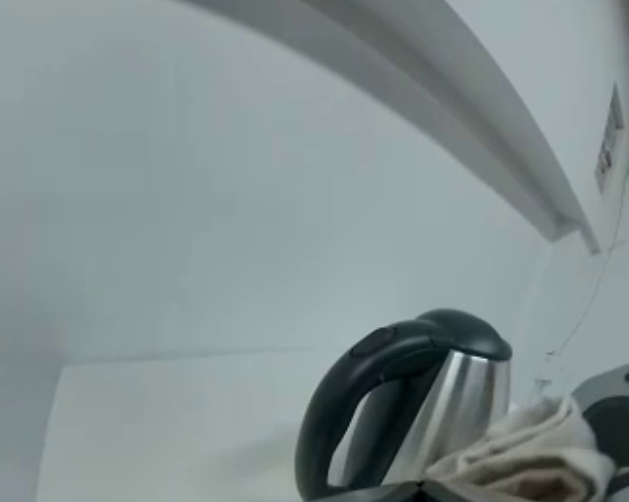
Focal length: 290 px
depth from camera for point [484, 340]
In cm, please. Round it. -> around 19 centimeters
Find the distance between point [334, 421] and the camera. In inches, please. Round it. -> around 7 inches
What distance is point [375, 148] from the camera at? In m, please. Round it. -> around 0.63 meters
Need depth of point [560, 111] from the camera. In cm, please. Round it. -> around 68 centimeters
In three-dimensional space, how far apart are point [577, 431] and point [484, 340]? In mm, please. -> around 112 millimeters
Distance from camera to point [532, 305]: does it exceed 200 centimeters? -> no
